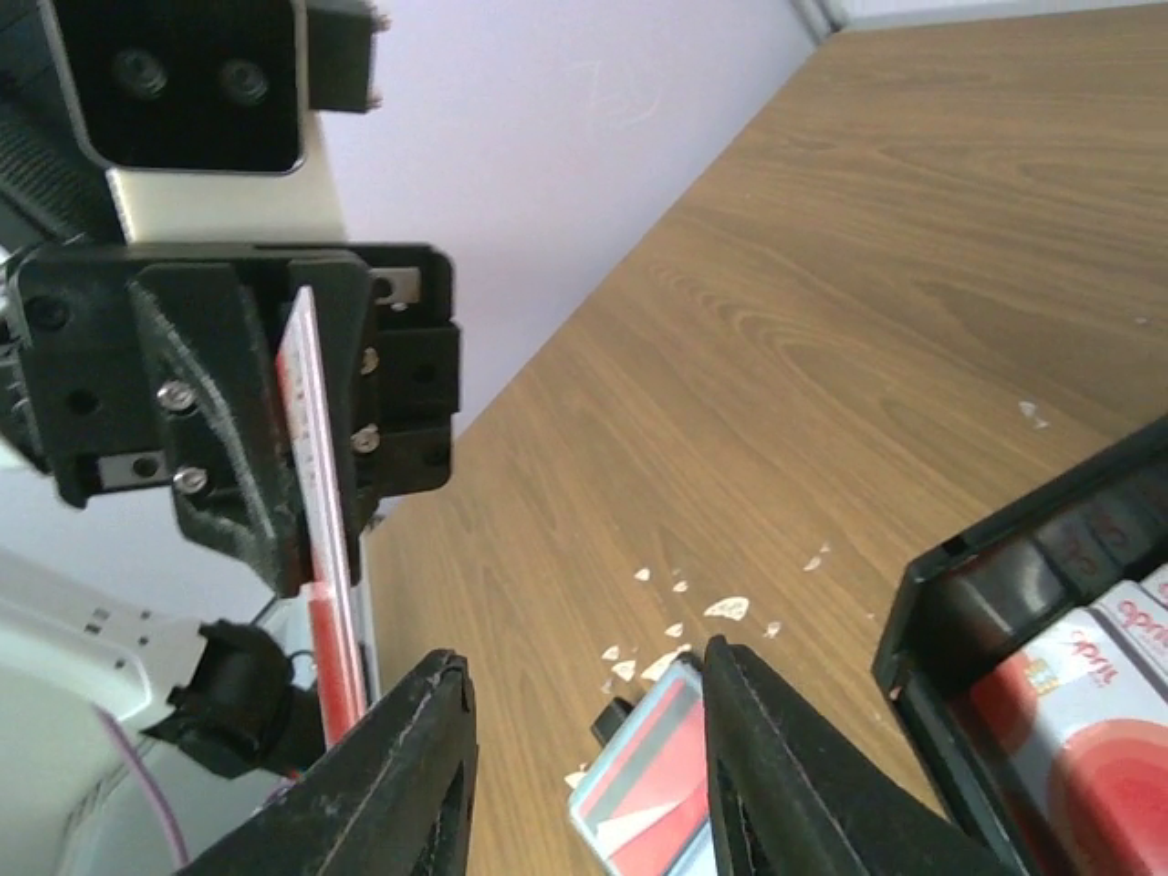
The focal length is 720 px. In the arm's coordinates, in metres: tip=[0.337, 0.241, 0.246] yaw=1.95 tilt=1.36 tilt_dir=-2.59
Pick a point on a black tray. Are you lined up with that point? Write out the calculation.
Black tray: at (1088, 530)
Where the gripper would land, going straight down: below the picture
Gap right in the picture ~ 0.069 m
Gap up in the picture ~ 0.104 m
Picture right, in the arm's axes = (cos(yaw), sin(yaw)) = (cos(1.95), sin(1.95)) = (-0.370, 0.929)
Picture up, in the arm's axes = (-sin(yaw), cos(yaw)) = (-0.929, -0.370)
Move = gap right * picture right + gap up * picture up = 0.069 * (-0.370, 0.929) + 0.104 * (-0.929, -0.370) = (-0.122, 0.026) m
New position = tip + move = (0.337, 0.241) + (-0.122, 0.026) = (0.215, 0.267) m
Distance to move = sqrt((-0.122)**2 + 0.026**2) = 0.125 m
Lined up (within 0.02 m)? 0.125 >= 0.02, so no
